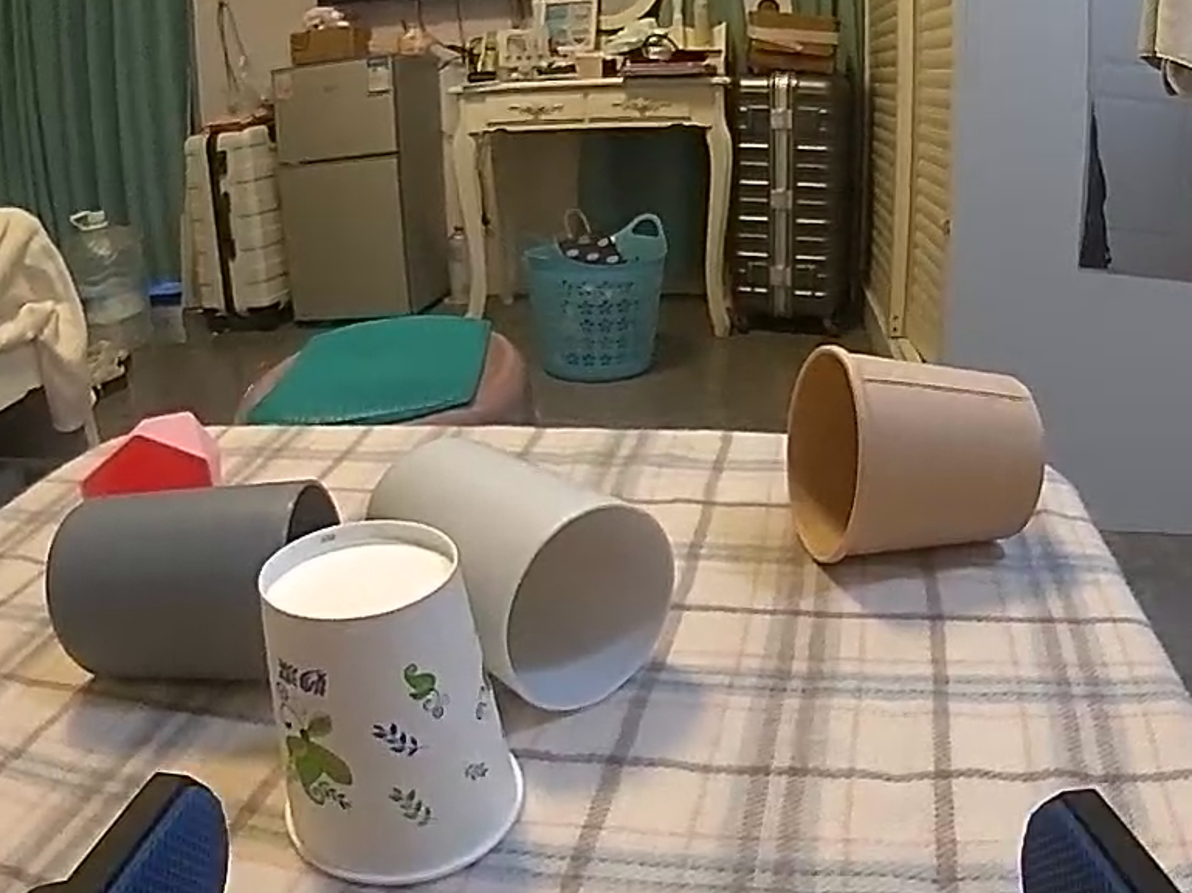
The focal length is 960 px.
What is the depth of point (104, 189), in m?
3.120
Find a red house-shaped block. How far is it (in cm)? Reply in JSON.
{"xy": [169, 451], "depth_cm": 38.3}
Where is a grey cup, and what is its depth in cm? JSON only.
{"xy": [152, 583], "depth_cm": 29.3}
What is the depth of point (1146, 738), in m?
0.276
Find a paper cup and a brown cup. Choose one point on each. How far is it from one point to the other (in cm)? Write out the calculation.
Paper cup: at (402, 772), depth ≈ 23.1 cm
Brown cup: at (902, 458), depth ≈ 35.1 cm
Offset across the image ≈ 18.2 cm
Depth offset = 35.1 − 23.1 = 12.0 cm
Distance = √(offset across the image² + depth offset²) = √(18.2² + 12.0²) = 21.8 cm
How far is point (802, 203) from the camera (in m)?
2.400
